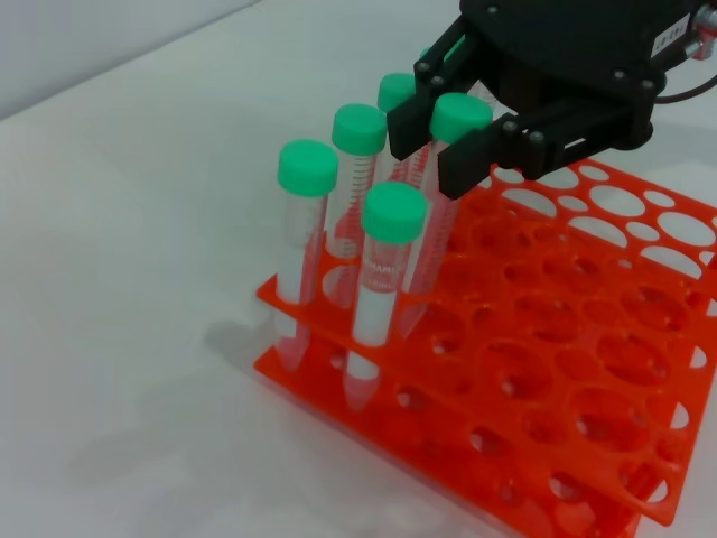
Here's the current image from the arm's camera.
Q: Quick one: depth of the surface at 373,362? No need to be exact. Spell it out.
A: two hundred forty-six millimetres
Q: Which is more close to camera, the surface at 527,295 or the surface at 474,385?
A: the surface at 474,385
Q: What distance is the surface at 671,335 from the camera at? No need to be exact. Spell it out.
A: two hundred eighty-two millimetres
